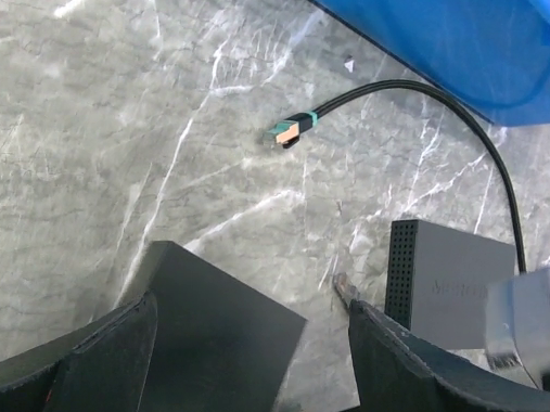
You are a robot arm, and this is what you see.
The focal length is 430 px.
Q1. how far is the small grey vented box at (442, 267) off the gripper centerline, left or right in centimeters?
A1. Roughly 14.2 cm right for the small grey vented box.

Q2. Would a 10 cm advance of the TCP along its approach vector fall short of the small grey vented box?
A2. Yes.

